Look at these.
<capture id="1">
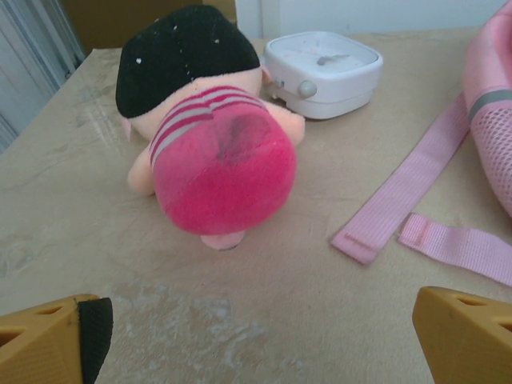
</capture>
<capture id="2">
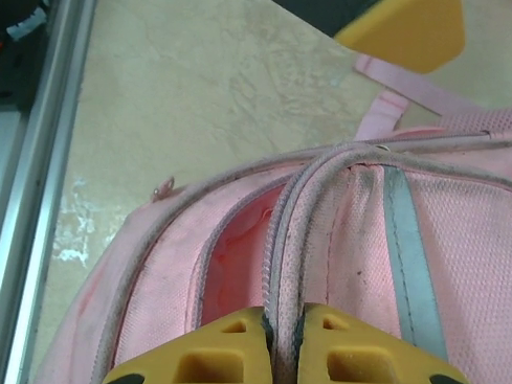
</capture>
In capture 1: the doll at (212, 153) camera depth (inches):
6.0
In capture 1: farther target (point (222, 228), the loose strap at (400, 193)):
loose strap at (400, 193)
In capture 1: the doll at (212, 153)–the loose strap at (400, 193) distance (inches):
5.1
